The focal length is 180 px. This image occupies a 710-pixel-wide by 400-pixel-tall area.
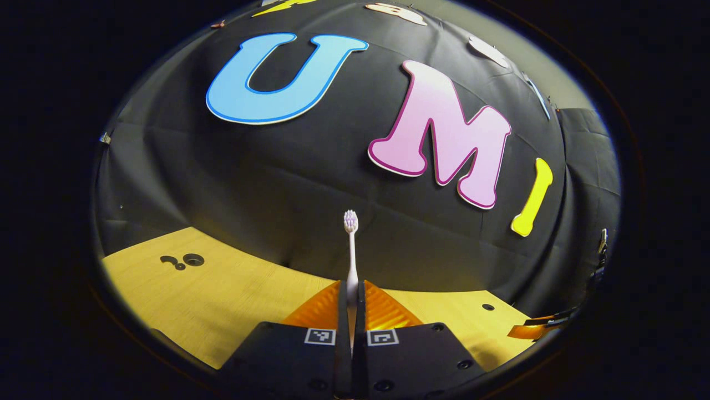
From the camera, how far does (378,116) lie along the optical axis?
282mm

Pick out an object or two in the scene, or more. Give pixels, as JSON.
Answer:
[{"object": "toothbrush", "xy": [350, 244]}]

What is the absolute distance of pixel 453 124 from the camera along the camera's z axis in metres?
0.29

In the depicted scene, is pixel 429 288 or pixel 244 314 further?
pixel 429 288

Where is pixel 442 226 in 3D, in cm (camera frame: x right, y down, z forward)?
(19.8, 5.6, 36.2)

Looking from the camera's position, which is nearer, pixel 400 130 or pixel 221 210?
pixel 400 130

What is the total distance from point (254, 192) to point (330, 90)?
26.7 cm

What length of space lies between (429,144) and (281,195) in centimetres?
30.6

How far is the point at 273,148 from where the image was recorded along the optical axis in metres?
0.28

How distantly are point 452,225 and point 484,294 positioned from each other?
478 millimetres

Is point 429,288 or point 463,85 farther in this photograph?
point 429,288

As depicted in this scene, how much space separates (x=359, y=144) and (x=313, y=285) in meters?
0.36

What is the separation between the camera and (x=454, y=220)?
359 millimetres

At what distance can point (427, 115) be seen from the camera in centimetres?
28.5

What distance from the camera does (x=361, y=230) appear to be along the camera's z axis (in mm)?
356

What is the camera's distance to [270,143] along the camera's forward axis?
28.1 centimetres

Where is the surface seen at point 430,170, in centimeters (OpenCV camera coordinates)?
(14.6, -7.3, 31.7)

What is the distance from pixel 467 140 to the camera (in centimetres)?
30.4
